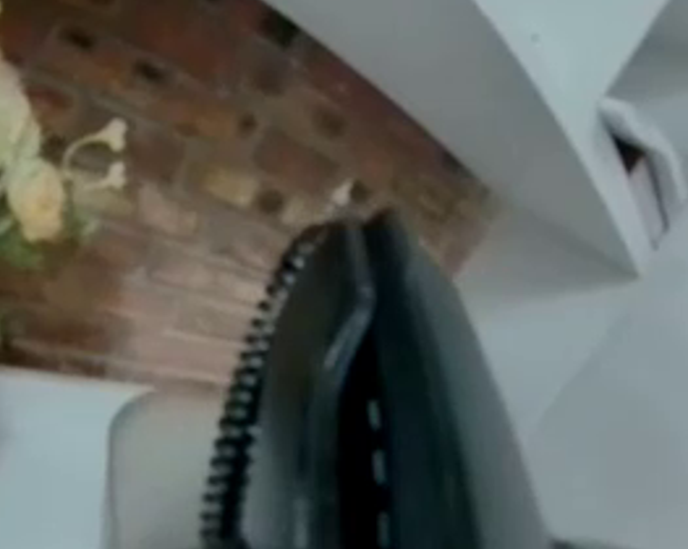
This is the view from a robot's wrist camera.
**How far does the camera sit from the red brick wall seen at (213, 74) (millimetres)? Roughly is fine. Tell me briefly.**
About 395mm from the camera.

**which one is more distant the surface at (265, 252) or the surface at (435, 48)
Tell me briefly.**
That would be the surface at (265, 252).

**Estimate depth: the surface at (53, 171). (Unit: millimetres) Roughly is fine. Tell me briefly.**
I'd estimate 237mm.

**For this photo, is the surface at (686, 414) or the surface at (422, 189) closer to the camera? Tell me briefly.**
The closer one is the surface at (686, 414).

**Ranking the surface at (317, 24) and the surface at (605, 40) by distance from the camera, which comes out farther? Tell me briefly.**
Farther: the surface at (317, 24)

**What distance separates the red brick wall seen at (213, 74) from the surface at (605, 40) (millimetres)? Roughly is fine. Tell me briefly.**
Straight line: 352mm.

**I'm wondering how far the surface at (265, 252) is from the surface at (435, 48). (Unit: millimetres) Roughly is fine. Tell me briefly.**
Approximately 341mm.

